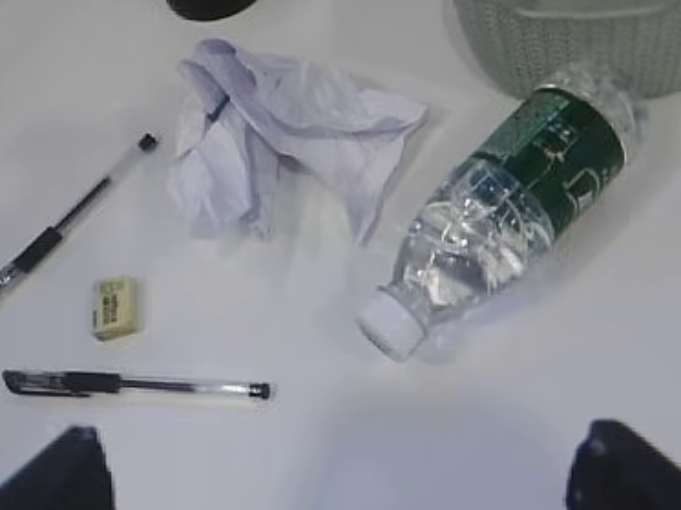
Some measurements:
Interpolating halfway from the eraser at 114,315 toward the bottle at 512,200, is the new point to the left or right of where you started?
1: right 2: left
Answer: 1
If you packed items into a bag while scanning the picture left to right, would the bottle at 512,200 go in after the eraser at 114,315?
1: no 2: yes
Answer: 2
If the pen at 37,251 were shoved to the left across the picture, would it head toward the middle or the edge?
1: the middle 2: the edge
Answer: 2
If x were measured leftward from the right edge, which of the pen at 37,251 and the image centre would have the higher x, the object or the centre?
1: the object 2: the centre
Answer: 1
